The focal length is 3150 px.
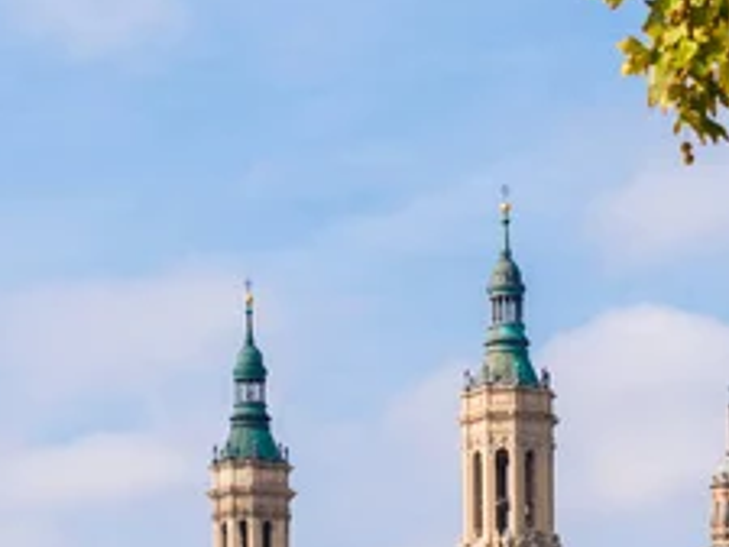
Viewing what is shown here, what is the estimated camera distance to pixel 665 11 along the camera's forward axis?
1404cm

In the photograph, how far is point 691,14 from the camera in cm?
1395

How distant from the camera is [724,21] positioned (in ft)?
44.6

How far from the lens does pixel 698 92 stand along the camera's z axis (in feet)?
46.3

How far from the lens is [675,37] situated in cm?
1394
